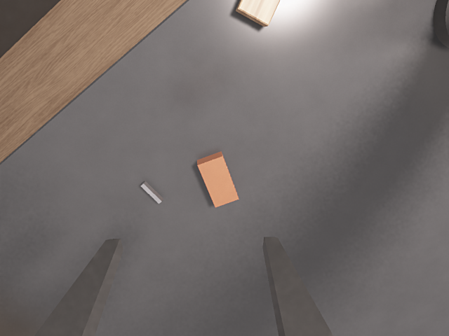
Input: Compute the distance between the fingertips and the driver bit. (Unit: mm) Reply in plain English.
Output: That's about 239 mm.
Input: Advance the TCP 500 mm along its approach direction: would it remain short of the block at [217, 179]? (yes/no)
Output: no
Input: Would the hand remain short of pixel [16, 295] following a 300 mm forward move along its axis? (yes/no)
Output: no
